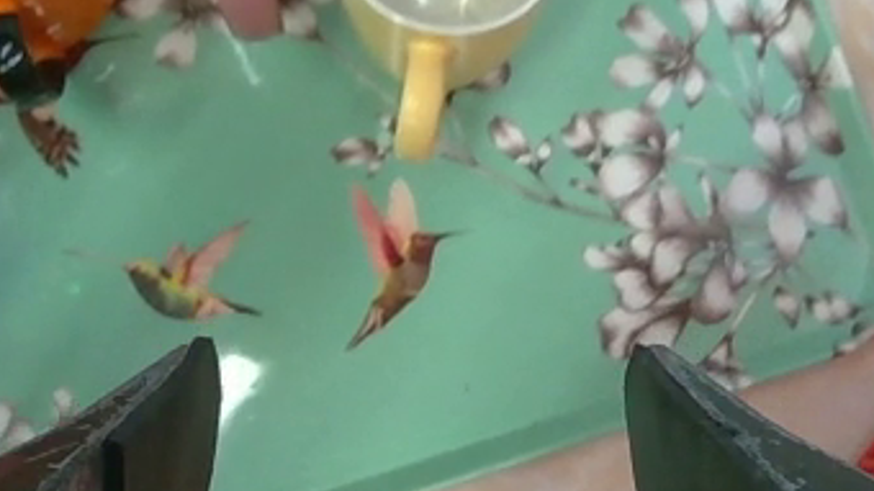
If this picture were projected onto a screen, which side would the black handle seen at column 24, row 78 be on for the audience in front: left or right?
left

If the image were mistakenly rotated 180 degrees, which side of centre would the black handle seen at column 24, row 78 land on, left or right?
right

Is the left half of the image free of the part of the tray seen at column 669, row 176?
yes

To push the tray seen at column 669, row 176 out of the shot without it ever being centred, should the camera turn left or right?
left

